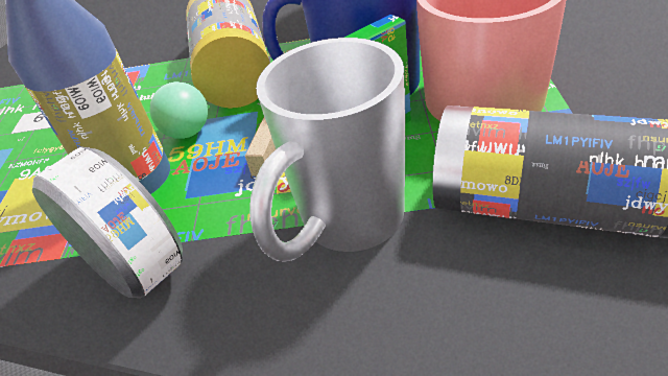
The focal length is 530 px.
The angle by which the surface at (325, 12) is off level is 89°.
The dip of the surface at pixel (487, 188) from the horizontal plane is 77°.
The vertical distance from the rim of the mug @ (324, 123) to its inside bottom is 9.5 cm.
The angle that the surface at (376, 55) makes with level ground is 89°.
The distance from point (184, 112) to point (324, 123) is 18.5 cm.
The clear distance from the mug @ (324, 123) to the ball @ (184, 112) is 11.3 cm.
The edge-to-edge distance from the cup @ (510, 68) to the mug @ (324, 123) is 6.4 cm.
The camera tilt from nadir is 47°.
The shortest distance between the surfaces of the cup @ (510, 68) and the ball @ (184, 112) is 16.5 cm.
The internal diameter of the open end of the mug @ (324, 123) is 6.6 cm.
